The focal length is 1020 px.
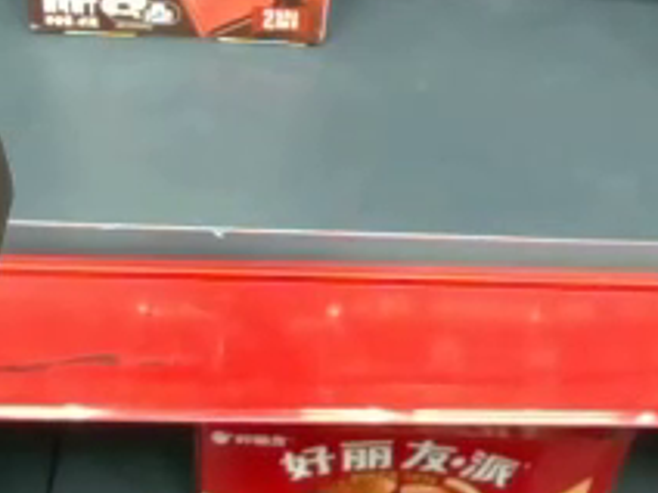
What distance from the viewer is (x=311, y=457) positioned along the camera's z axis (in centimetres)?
62.6

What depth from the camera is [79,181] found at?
258mm

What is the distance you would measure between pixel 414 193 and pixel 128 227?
7.5 cm

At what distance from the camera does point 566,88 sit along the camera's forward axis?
0.319m

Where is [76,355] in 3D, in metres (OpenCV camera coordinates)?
(-0.061, 0.026, 0.246)

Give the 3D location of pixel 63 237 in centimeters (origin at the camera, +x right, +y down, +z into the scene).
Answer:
(-6.5, -0.2, 24.7)

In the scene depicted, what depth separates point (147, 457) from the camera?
709 mm

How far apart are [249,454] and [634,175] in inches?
15.54

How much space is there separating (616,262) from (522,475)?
1.308ft

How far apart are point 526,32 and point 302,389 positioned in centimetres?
16.2

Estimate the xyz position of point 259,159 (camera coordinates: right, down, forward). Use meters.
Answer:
(-0.019, -0.023, 0.274)

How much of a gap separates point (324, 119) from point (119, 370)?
9.5cm

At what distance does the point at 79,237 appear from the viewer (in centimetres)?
24.8

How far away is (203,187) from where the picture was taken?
26.2 cm

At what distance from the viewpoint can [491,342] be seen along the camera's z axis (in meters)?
0.256

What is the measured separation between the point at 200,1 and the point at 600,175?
13.1 cm

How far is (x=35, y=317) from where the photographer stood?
242mm

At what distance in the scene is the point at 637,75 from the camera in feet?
1.080
